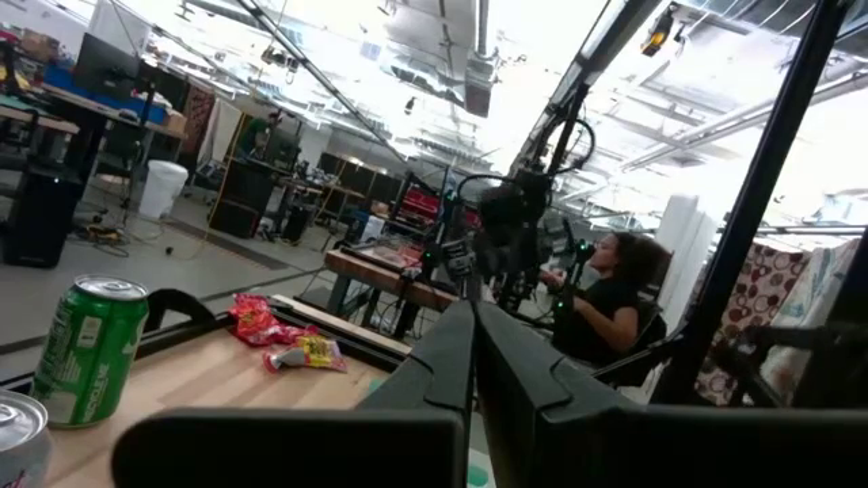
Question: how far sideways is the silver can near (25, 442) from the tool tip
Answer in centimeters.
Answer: 19.5 cm to the left

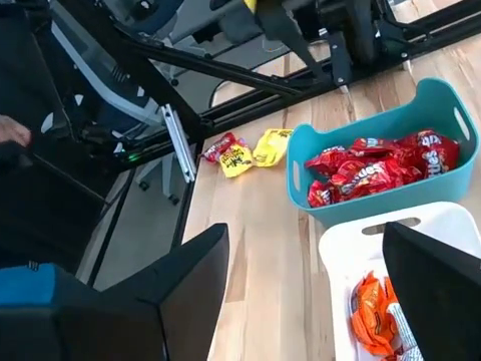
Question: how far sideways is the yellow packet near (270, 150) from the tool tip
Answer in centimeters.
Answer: 2.9 cm to the left

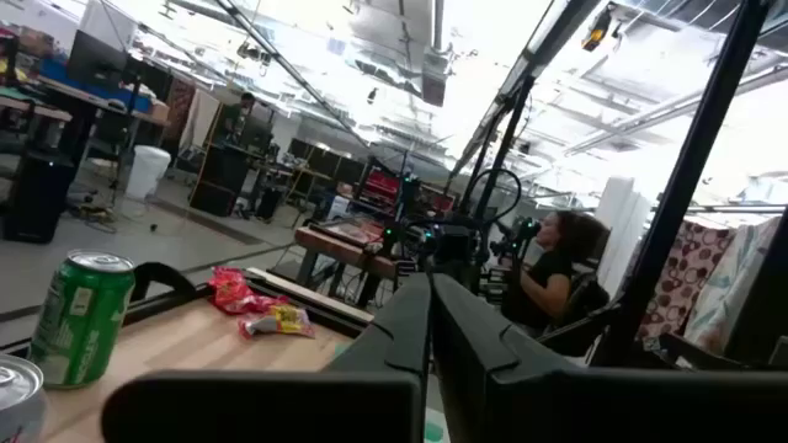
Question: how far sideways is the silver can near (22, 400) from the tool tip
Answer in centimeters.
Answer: 19.6 cm to the left

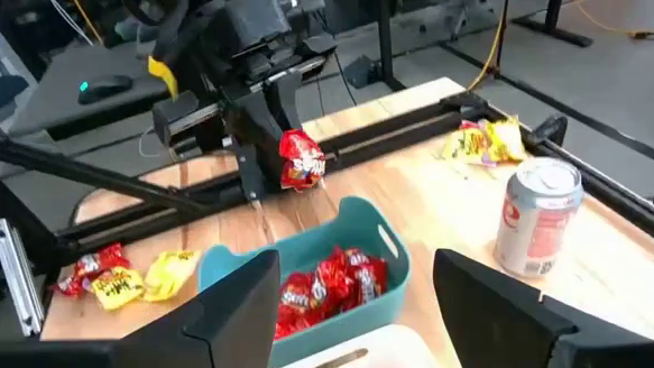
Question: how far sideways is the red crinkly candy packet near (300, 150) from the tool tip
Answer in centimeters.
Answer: 3.6 cm to the left

